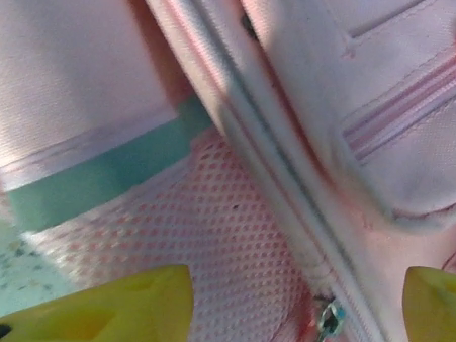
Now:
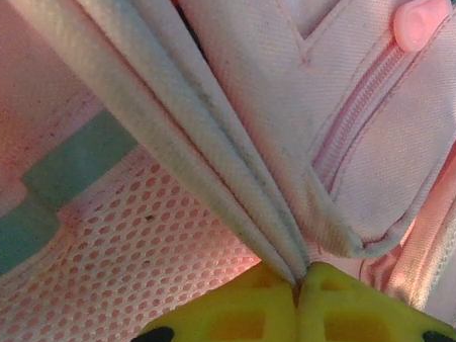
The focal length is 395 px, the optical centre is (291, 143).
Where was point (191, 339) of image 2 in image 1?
on the gripper
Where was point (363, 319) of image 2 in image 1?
on the gripper
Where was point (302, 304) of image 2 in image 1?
on the gripper
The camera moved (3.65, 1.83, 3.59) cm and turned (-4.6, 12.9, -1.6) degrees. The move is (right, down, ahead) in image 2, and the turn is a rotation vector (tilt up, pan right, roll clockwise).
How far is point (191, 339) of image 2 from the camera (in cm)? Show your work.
In image 1: it moves with the camera, so can't triangulate
Depth ≈ 6.0 cm
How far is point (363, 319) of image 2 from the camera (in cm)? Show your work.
In image 1: it moves with the camera, so can't triangulate
Depth ≈ 7.0 cm
